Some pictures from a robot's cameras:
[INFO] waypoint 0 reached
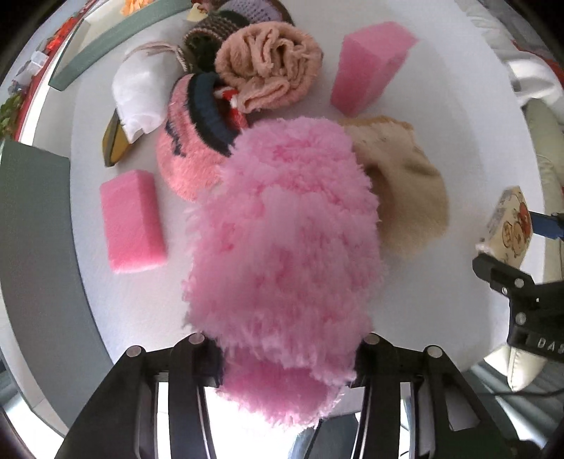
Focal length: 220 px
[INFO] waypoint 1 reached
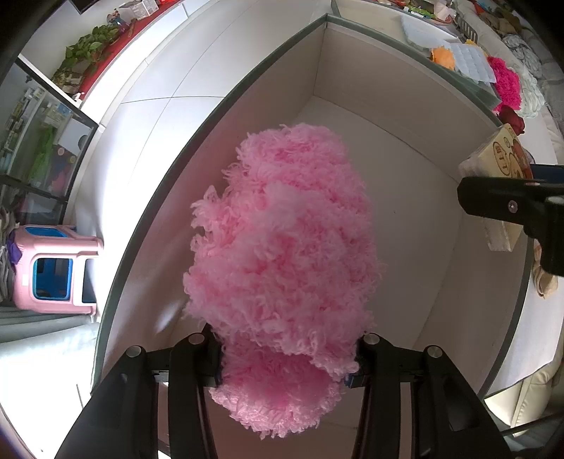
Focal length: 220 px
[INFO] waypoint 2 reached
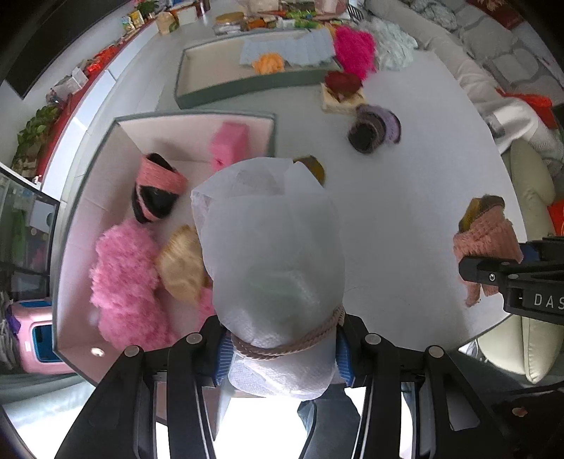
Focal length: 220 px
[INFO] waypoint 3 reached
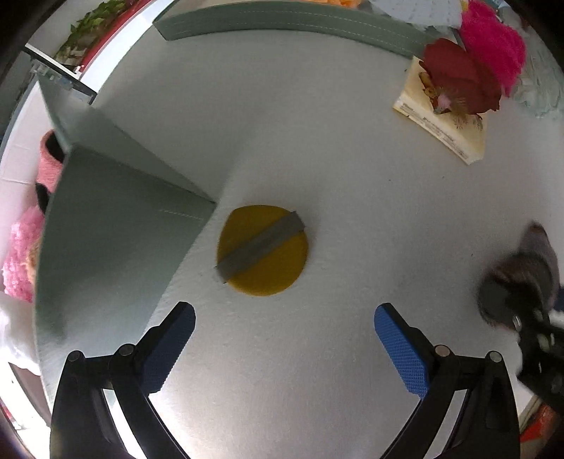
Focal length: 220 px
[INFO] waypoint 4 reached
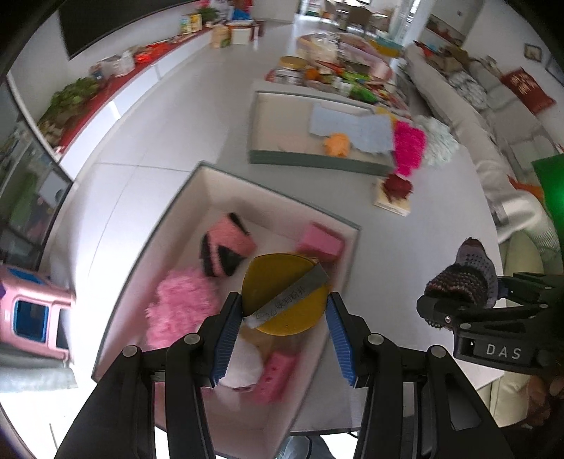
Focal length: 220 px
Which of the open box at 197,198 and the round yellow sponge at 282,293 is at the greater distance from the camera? the open box
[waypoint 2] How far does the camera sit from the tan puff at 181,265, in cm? 20.3 centimeters
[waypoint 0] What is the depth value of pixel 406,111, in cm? 12.4 centimeters
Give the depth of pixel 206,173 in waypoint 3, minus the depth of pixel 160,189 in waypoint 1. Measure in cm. 5.4 centimeters
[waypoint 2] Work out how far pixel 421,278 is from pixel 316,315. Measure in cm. 23.8 centimeters
